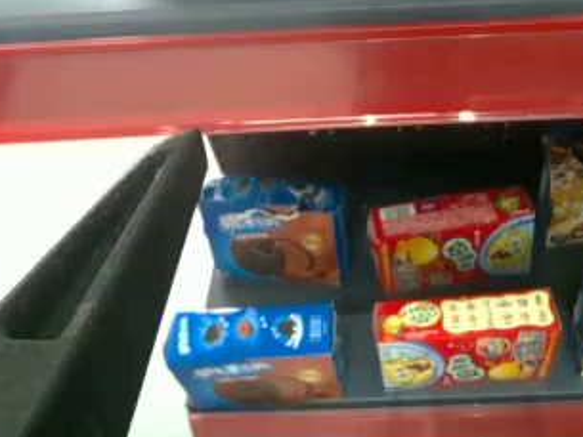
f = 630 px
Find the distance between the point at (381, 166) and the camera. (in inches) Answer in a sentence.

The depth is 25.9 inches.

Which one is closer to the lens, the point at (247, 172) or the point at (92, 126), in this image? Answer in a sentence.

I'd say the point at (92, 126).

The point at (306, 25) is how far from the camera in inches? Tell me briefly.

9.8 inches.

